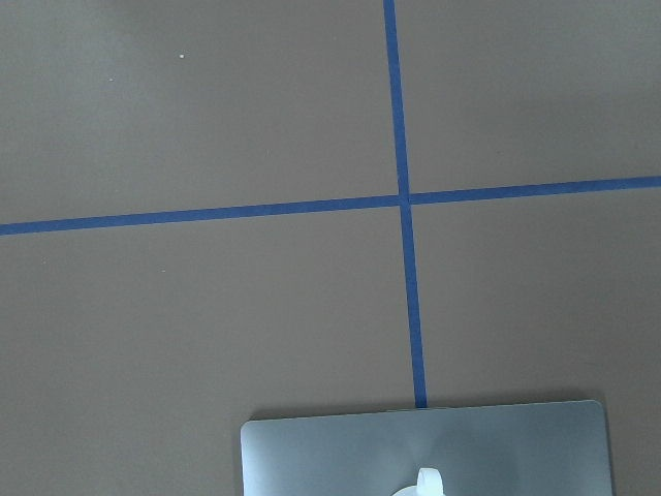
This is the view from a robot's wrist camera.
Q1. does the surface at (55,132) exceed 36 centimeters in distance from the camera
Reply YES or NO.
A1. YES

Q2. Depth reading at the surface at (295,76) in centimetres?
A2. 44.4 centimeters

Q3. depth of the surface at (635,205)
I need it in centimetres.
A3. 41.9 centimeters

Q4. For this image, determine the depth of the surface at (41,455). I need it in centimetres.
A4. 43.3 centimeters

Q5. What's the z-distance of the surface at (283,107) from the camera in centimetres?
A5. 44.3 centimeters

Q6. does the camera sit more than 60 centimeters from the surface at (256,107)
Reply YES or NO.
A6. NO

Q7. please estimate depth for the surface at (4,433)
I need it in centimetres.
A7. 43.7 centimeters

